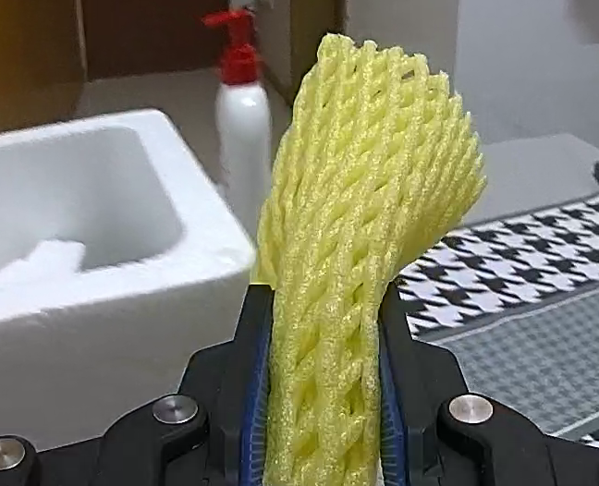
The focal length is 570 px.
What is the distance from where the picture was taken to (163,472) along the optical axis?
0.072 m

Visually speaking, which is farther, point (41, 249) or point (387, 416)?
point (41, 249)

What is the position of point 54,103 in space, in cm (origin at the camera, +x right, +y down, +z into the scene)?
(-117.1, -62.8, 246.1)

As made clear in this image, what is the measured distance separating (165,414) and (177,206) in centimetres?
13.7

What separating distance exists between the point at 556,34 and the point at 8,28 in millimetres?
1749

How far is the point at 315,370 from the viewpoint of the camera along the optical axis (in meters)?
0.096

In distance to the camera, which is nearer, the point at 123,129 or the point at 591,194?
the point at 123,129

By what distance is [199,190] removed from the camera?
0.222m

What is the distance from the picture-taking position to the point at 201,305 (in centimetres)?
17.5

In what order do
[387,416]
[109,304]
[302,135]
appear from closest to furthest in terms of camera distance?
[387,416] < [302,135] < [109,304]

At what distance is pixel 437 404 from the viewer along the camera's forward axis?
0.085 m

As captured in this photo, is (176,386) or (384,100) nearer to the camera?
(384,100)

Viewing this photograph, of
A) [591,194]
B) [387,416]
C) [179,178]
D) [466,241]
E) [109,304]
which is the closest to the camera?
[387,416]

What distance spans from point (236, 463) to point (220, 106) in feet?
1.147

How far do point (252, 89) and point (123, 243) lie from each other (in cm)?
15.6

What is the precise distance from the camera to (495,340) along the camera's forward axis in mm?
375

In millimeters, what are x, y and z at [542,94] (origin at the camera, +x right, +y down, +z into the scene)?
(718, -421, 1530)

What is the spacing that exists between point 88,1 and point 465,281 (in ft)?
12.094

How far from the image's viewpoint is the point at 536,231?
0.491 meters

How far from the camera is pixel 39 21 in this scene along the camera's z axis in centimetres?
213.3

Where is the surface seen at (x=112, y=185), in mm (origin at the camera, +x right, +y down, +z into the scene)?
(-101, -29, 294)

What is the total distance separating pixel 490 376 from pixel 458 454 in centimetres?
29.1

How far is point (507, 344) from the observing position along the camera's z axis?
1.209 feet
